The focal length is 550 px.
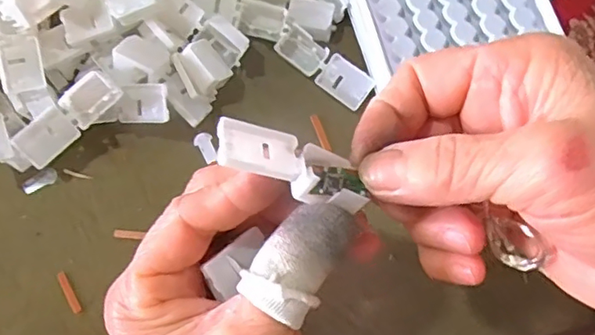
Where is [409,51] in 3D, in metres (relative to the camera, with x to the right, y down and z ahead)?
(0.055, -0.058, 0.274)

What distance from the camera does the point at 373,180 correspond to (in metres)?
0.182

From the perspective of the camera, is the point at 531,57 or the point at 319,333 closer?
the point at 531,57

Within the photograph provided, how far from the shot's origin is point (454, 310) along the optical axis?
0.897ft

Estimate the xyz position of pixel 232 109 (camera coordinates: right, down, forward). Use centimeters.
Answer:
(-3.5, -3.1, 29.6)

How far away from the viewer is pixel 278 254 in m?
0.184

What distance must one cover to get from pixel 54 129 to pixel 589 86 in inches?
9.29

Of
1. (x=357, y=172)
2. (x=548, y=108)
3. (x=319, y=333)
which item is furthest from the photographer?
(x=319, y=333)

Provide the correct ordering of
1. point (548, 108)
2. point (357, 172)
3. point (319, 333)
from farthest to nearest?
point (319, 333) → point (357, 172) → point (548, 108)

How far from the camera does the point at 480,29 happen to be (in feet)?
0.907

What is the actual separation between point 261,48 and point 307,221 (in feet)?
0.492

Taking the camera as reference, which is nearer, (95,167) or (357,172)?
(357,172)

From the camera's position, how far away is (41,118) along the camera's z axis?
0.270 metres

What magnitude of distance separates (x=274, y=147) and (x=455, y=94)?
6.4 cm

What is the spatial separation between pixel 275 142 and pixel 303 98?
0.116 metres

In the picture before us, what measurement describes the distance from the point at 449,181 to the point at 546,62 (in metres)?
0.047

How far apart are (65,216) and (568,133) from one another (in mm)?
233

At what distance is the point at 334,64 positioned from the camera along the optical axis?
0.960 ft

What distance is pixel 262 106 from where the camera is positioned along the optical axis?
0.297m

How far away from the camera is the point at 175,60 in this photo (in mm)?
282

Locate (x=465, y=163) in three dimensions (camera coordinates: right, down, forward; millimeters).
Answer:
(49, -1, 161)

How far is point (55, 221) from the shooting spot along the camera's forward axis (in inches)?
10.96

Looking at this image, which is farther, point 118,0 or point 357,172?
point 118,0
